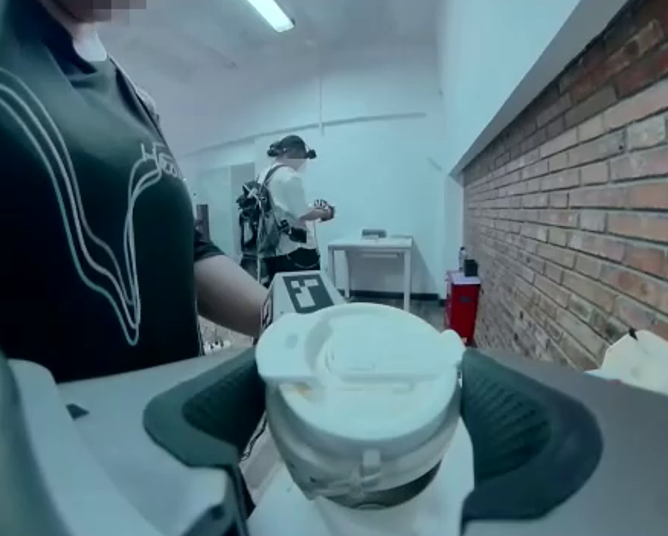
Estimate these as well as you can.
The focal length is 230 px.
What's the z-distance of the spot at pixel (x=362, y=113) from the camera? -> The spot at pixel (x=362, y=113) sits about 2.06 m away.
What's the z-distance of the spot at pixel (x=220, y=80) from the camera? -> The spot at pixel (x=220, y=80) sits about 2.43 m away.
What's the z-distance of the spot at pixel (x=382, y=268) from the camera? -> The spot at pixel (x=382, y=268) sits about 2.36 m away.
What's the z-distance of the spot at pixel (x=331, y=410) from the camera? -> The spot at pixel (x=331, y=410) sits about 0.07 m away.
